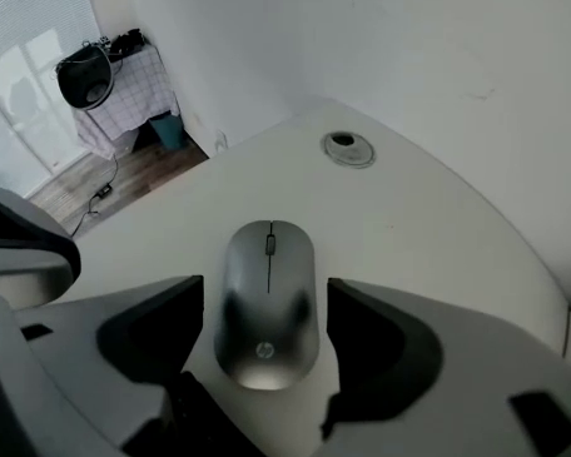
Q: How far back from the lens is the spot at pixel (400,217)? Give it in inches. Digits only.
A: 7
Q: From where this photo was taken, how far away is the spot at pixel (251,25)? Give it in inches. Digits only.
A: 9
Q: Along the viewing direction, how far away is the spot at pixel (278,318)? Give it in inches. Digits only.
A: 4
